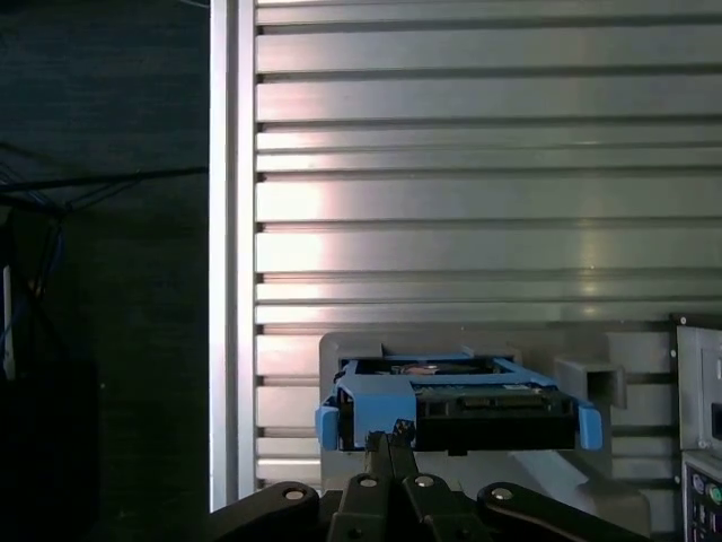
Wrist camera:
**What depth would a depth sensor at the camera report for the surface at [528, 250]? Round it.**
0.34 metres

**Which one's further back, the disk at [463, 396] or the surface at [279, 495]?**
the disk at [463, 396]

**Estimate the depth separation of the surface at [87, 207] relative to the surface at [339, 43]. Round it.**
0.84 metres

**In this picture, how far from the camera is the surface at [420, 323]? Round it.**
0.34 metres

